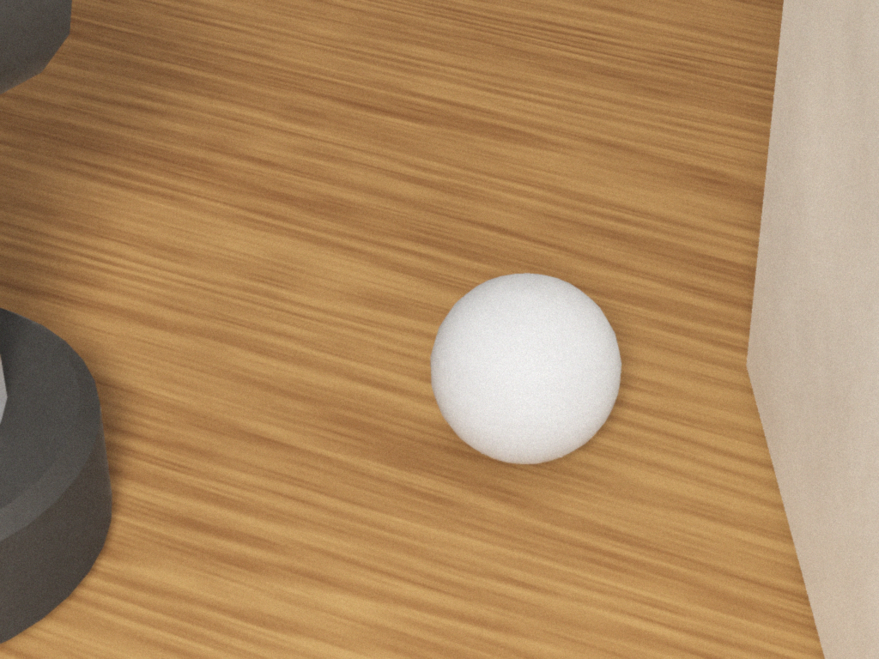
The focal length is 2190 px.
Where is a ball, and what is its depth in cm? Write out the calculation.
Position in the image: (525, 368)
Edges: (431, 368), (621, 368)
Size in pixels = 621 - 431 = 190 px
True size ≈ 4.3 cm
Distance from the camera = focal length * true size / size in pixels = 2190 * 4.3 / 190 = 49.6 cm
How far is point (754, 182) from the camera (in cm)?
60.1
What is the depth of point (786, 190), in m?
0.477
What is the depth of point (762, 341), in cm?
51.2
